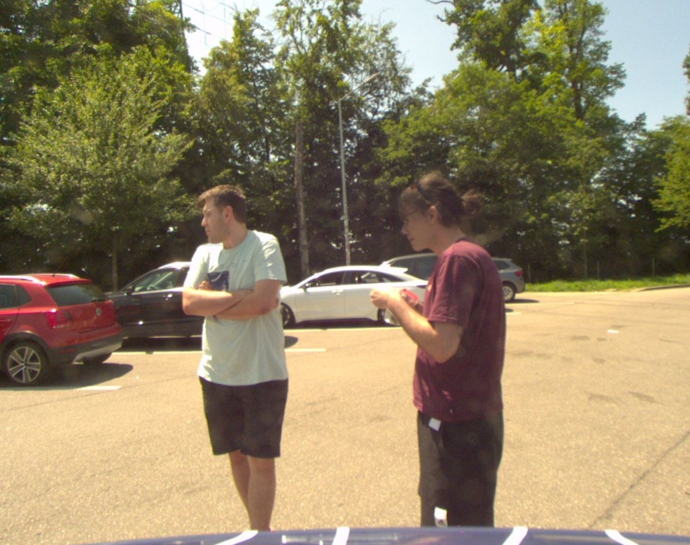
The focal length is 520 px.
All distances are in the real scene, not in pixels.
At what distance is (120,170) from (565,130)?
86.1ft

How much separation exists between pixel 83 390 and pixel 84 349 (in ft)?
1.87

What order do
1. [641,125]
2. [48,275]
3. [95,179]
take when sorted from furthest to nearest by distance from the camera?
[641,125]
[48,275]
[95,179]

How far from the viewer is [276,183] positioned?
1123 inches

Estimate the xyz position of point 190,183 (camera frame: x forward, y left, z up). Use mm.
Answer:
(23473, 6939, 3988)

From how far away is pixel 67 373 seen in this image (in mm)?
6900

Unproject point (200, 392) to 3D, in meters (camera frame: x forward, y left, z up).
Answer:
(2.46, 0.68, -0.56)

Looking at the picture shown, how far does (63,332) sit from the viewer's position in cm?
703

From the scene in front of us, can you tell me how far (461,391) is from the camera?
1.72 meters

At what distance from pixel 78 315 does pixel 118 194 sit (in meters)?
9.93

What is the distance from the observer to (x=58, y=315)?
7.03 m

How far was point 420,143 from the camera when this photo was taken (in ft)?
85.7

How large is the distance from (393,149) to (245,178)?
795 centimetres

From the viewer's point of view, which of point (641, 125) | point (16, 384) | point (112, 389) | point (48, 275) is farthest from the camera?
point (641, 125)

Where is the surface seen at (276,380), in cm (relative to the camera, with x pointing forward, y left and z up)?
(259, 34, -53)

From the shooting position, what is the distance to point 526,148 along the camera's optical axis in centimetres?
2945

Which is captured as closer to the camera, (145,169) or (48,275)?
(145,169)

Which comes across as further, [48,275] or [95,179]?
[48,275]

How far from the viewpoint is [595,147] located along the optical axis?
29.2m

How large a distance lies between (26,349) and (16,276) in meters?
16.6

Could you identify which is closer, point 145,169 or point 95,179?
point 95,179

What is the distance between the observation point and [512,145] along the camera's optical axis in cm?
2708

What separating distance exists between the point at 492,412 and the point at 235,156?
80.5 feet
